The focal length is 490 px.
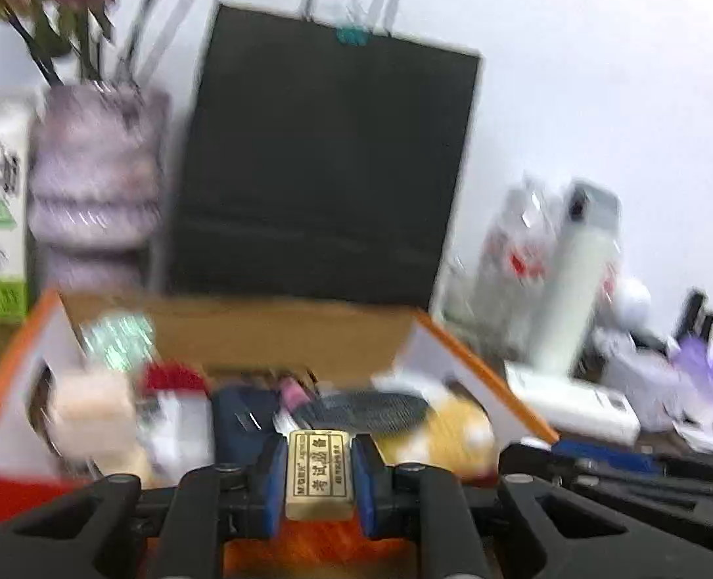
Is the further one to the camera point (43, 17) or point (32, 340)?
point (43, 17)

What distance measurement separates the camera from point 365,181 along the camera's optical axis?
441mm

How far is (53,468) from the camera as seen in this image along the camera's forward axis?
0.24 meters

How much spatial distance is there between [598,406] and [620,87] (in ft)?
1.44

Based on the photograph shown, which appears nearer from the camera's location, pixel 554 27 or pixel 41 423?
pixel 41 423

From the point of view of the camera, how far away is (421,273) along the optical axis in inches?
18.42

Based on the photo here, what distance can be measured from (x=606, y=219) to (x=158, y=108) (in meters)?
0.45

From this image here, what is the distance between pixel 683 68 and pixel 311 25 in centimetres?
59.0

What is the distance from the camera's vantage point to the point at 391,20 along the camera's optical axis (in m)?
0.50

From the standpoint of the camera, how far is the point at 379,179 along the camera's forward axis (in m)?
0.44

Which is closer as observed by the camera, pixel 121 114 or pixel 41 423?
pixel 41 423

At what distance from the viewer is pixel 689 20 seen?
556mm

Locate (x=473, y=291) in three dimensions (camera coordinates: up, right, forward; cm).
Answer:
(-0.1, 12.8, 52.7)

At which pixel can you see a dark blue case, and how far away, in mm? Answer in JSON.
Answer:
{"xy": [244, 421], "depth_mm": 282}

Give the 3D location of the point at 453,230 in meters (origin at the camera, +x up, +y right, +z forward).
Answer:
(0.073, 0.120, 0.594)

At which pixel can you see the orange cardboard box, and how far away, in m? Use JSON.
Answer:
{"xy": [17, 359], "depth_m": 0.238}

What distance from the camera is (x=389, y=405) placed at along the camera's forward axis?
0.984ft

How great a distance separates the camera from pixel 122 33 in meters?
0.43

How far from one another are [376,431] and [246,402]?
88mm
